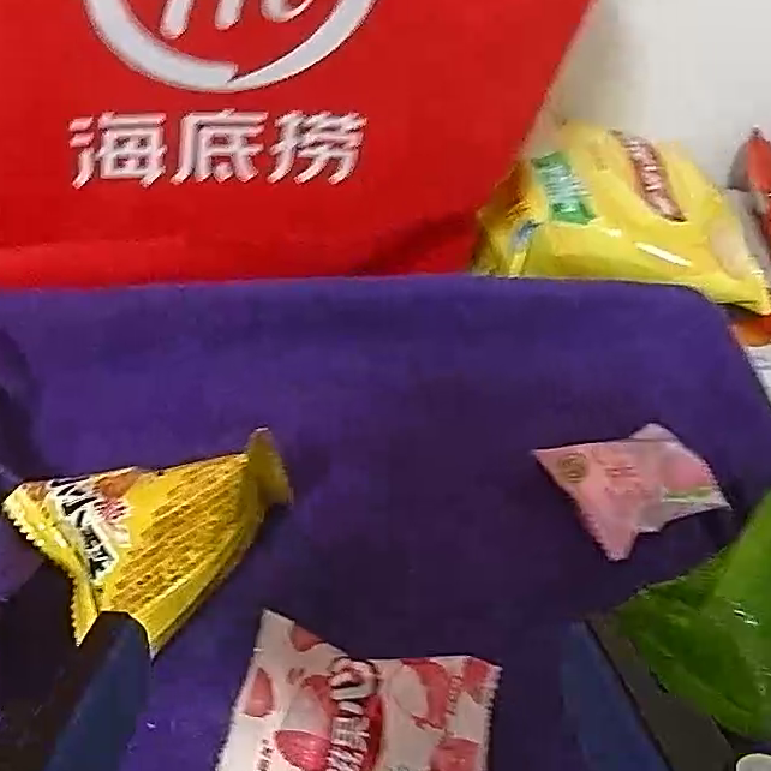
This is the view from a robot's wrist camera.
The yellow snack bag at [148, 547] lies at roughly 19.1cm from the camera.
